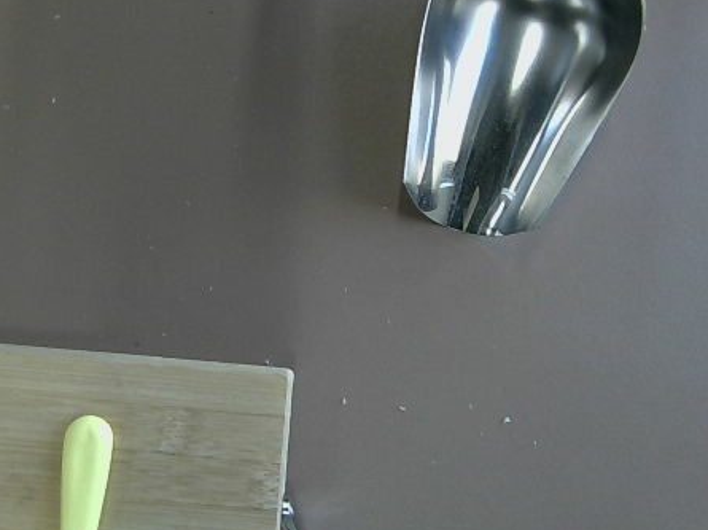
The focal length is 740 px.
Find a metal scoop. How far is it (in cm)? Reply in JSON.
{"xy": [532, 31], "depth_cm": 33.9}
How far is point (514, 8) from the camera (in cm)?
33.8
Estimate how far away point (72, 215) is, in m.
0.368
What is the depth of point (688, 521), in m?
0.360
